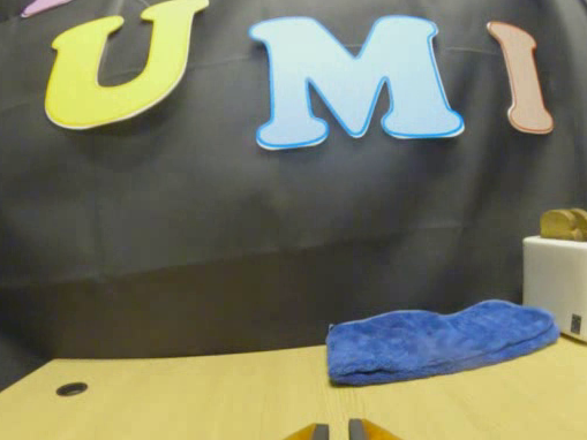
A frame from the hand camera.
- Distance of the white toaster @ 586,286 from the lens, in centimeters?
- 41.2 centimeters
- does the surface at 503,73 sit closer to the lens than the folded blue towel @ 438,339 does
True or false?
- False
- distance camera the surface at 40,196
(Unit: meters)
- 0.589 meters
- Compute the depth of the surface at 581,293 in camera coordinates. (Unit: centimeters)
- 42.1 centimeters
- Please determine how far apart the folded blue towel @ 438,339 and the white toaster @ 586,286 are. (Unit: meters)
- 0.253 meters
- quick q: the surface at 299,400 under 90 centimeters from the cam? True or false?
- True
